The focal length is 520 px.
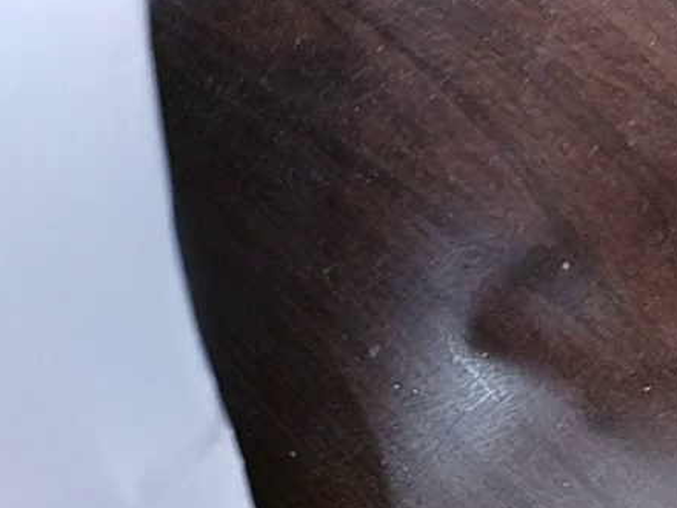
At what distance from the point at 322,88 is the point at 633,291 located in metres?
0.088

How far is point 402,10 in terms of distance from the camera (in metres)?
0.112

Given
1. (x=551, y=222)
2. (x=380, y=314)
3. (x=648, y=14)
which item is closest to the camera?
(x=648, y=14)

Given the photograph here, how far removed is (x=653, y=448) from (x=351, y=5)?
12.8 centimetres

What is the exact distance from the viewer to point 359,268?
0.442 feet

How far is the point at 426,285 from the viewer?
0.125 m

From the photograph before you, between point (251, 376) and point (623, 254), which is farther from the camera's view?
point (251, 376)

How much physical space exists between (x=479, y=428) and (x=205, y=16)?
5.59 inches

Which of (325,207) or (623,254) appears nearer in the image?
(623,254)

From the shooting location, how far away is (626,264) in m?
0.097

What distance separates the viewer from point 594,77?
9.2 centimetres

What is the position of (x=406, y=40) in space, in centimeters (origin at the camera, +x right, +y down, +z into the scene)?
(1.6, -4.9, 11.3)

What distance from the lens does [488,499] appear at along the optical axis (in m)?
0.126

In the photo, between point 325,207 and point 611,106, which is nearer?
point 611,106

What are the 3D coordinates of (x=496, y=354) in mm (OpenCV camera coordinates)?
(37, 24, 118)

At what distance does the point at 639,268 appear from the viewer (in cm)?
9.5

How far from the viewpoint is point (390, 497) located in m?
0.146

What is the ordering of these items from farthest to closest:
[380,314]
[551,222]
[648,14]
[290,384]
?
1. [290,384]
2. [380,314]
3. [551,222]
4. [648,14]

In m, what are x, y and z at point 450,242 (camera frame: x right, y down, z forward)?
(0.026, -0.003, 0.119)

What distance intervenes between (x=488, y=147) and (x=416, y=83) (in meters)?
0.022

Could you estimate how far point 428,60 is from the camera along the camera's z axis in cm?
11.2

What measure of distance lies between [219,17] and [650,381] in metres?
0.150

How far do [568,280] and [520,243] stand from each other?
0.52 inches
